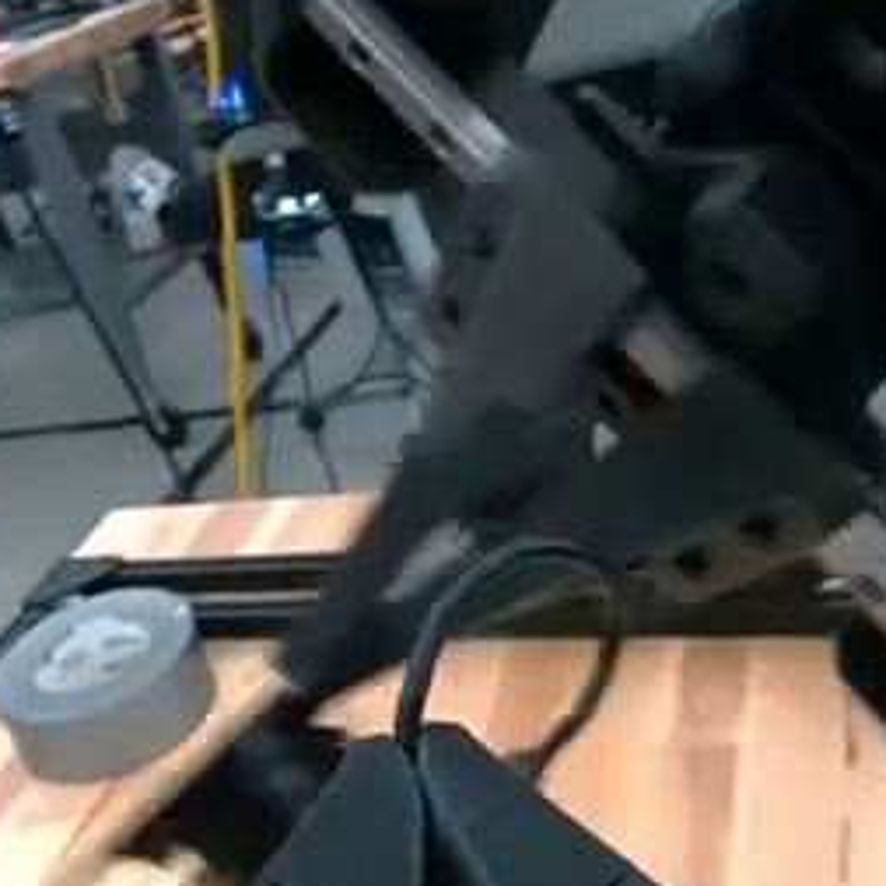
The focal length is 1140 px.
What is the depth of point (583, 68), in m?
0.872
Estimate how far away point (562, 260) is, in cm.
15.9
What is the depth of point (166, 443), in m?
2.891
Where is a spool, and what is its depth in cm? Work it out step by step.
Position in the image: (99, 681)
Edge pixels: (12, 732), (197, 640)
Size in the image = sqrt((197 - 12)**2 + (732 - 640)**2) = 207 px
Physical size ~ 12.4 cm
Depth = focal length * physical size / size in the image = 1140 * 12.4 / 207 = 68.3 cm
